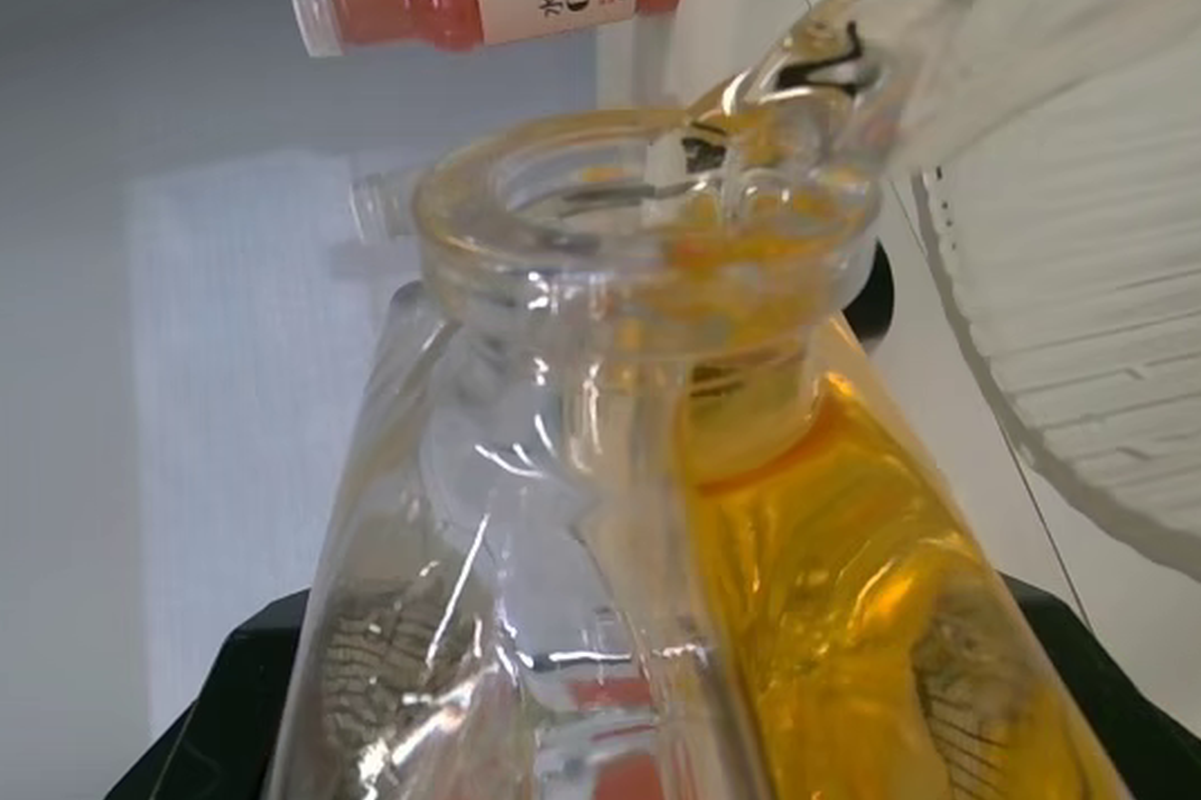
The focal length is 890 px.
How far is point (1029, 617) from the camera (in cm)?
7.2
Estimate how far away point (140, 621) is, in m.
0.581
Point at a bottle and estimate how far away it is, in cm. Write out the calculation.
Pixel: (455, 10)
Edges: (296, 11), (668, 11)
Apparent size = 668 - 296 = 372 px
Real size ≈ 19.1 cm
Depth = focal length × real size / apparent size = 890 × 19.1 / 372 = 45.7 cm
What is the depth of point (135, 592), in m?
0.587
